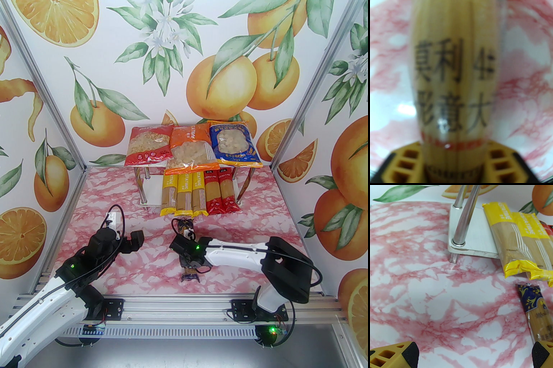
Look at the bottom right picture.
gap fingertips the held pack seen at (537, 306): 26.8 cm
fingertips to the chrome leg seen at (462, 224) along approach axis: 18.2 cm
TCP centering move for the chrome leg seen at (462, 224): left 0.8 cm, then up 8.2 cm
